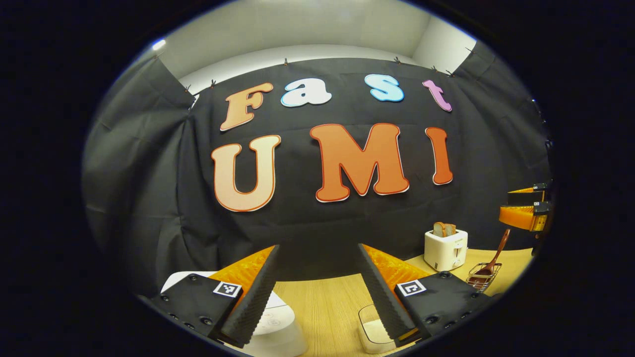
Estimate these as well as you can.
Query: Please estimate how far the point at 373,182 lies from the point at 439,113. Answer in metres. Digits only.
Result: 0.555
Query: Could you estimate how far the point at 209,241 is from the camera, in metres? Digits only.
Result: 0.567
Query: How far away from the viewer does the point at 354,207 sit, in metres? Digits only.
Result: 0.491
